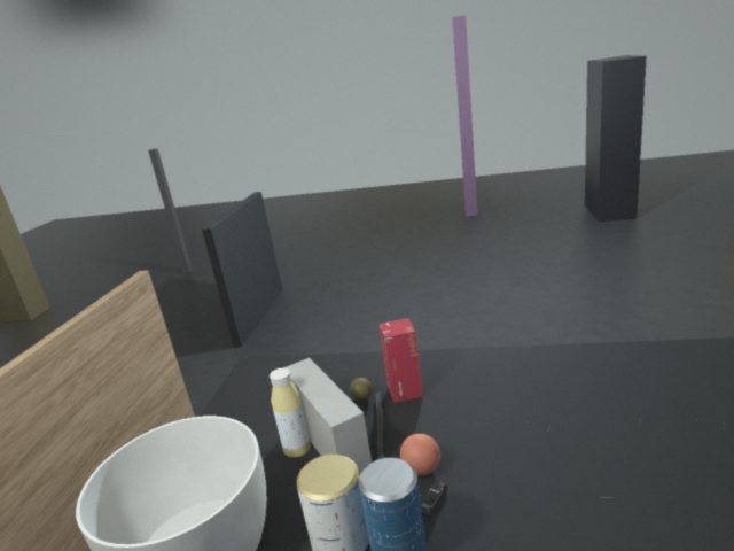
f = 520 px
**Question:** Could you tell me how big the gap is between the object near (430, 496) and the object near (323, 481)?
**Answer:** approx. 7 cm

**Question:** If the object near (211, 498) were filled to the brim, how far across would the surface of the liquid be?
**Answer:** approx. 20 cm

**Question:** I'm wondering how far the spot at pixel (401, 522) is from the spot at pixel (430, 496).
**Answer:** approx. 13 cm

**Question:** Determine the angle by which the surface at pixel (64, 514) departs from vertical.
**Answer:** approx. 0°

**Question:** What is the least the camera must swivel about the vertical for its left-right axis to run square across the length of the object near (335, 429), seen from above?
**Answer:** approx. 26°

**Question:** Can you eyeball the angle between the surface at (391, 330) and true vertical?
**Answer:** approx. 89°

